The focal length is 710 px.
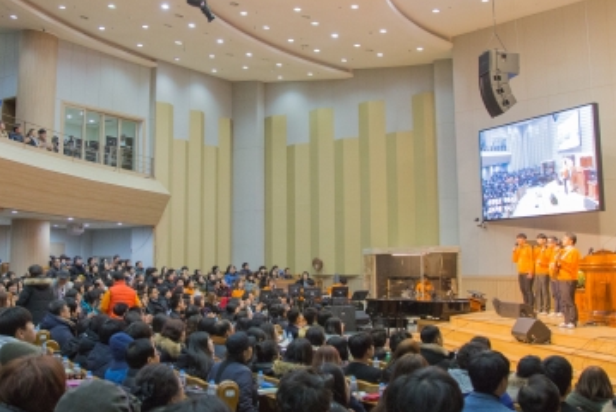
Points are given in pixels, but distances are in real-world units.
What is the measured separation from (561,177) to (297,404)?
47.4 feet

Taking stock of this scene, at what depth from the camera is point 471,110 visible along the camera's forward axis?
18956mm

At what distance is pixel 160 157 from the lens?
68.8ft

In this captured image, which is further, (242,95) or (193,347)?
(242,95)

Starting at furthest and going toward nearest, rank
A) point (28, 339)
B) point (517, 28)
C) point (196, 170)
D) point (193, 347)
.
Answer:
1. point (196, 170)
2. point (517, 28)
3. point (193, 347)
4. point (28, 339)

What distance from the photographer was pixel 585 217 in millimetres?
16321

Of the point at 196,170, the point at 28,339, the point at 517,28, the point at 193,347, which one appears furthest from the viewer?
the point at 196,170

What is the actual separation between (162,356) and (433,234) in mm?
16256

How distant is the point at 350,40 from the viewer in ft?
63.2

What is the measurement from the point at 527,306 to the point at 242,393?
848 cm

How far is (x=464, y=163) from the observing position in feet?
62.9

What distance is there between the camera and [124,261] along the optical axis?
61.3 ft

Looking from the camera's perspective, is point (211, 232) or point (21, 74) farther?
point (211, 232)

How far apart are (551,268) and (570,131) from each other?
5.80 meters

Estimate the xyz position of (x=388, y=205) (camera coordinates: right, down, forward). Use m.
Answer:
(2.48, -0.04, 22.13)

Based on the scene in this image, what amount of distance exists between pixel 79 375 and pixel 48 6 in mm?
13528

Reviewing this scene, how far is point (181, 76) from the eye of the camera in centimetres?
2202

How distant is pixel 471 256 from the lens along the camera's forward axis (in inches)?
747

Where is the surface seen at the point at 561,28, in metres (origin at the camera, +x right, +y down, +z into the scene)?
(5.96, -4.19, 16.88)

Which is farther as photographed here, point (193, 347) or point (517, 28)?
point (517, 28)

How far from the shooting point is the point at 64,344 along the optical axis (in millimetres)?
6675

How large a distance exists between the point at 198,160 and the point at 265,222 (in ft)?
10.2

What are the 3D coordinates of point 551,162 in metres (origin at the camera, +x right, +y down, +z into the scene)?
(5.50, -1.00, 16.33)
